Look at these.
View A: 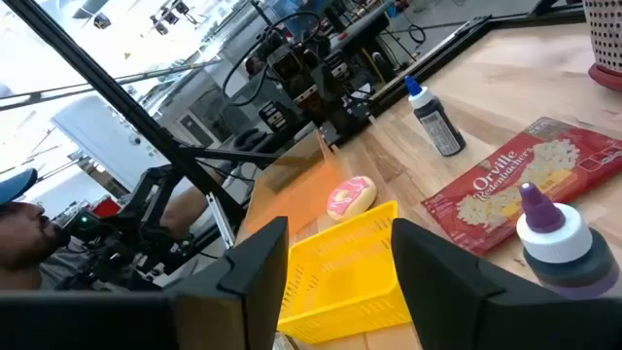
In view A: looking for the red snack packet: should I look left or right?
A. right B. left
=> A. right
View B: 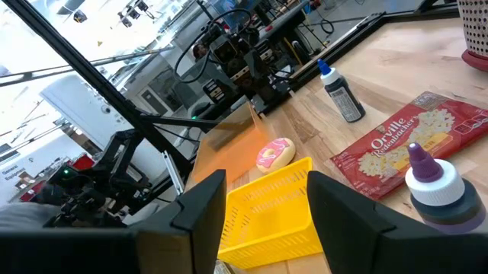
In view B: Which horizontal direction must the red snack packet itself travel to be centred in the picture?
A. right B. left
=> B. left
